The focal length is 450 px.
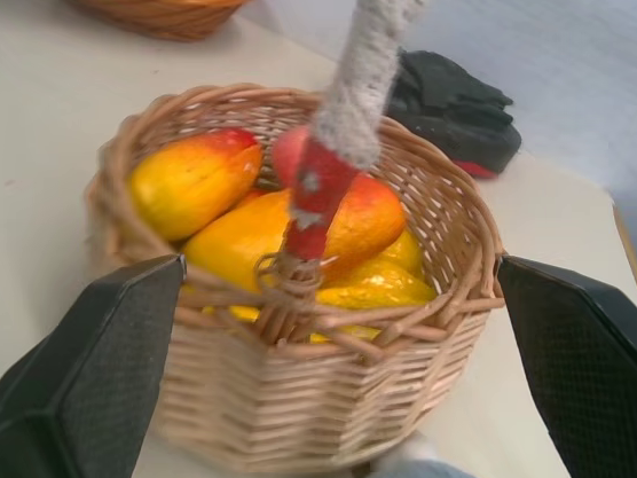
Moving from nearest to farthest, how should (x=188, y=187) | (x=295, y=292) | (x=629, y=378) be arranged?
(x=629, y=378) < (x=295, y=292) < (x=188, y=187)

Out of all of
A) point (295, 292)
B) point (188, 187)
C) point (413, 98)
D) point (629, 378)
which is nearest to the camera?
point (629, 378)

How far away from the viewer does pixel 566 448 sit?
0.076 metres

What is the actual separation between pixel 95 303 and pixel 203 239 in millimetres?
143

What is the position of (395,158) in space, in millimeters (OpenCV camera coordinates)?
(48, -50, 282)

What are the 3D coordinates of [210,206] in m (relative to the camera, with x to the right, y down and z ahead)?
(-0.052, -0.016, 0.218)

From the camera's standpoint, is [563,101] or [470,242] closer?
[470,242]

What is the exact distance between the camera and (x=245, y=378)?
15.1 centimetres

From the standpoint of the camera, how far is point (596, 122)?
57.9 cm

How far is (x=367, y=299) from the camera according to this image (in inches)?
8.42

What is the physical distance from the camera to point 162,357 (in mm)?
89

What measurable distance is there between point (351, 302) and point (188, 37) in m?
0.415

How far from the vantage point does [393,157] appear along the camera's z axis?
11.14 inches

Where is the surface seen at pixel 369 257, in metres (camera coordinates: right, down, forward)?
(0.025, 0.009, 0.228)

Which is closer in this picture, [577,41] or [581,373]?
[581,373]

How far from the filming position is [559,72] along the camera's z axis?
561 millimetres

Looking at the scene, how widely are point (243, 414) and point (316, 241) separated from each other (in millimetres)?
85

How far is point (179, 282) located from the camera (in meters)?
0.098

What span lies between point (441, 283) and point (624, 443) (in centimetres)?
18.5

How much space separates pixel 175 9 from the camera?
0.438 meters

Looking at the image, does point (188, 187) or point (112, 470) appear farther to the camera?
point (188, 187)

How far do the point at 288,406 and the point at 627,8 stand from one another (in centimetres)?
59.0

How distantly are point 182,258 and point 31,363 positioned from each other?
44 mm
